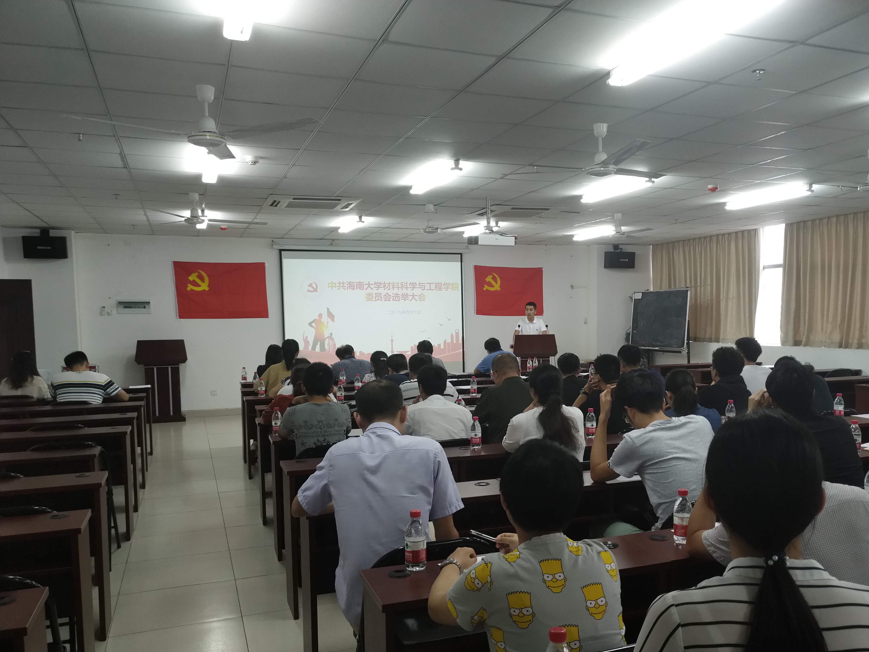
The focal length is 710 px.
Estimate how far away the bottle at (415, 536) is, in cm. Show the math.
Endpoints: (415, 509), (415, 571)
Physical size ~ 19.4 cm
Apparent size = 571 - 509 = 62 px
Depth = focal length * physical size / apparent size = 710 * 19.4 / 62 = 222.2 cm
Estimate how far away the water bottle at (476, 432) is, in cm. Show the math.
Endpoints: (475, 416), (475, 449)
Physical size ~ 19.4 cm
Apparent size = 449 - 416 = 33 px
Depth = focal length * physical size / apparent size = 710 * 19.4 / 33 = 417.4 cm
